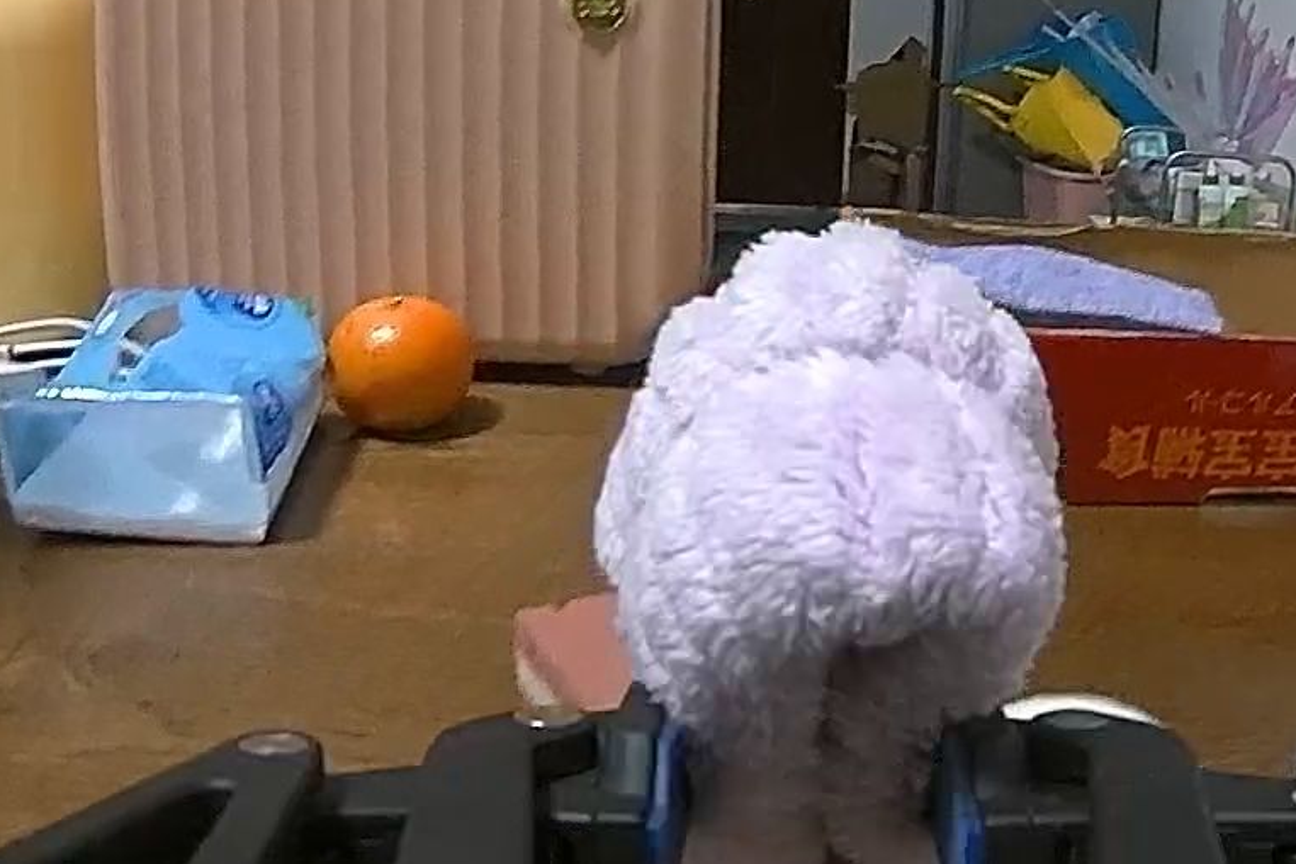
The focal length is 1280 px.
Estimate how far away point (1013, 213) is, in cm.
313.7
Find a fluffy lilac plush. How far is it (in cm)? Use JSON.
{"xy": [833, 510], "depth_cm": 10.6}
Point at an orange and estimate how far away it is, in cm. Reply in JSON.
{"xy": [400, 365], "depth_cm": 50.7}
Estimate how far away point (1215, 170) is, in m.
2.026
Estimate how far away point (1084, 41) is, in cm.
264.9
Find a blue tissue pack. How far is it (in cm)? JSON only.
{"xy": [162, 433], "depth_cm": 39.5}
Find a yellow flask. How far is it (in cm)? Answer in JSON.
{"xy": [9, 68], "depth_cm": 54.9}
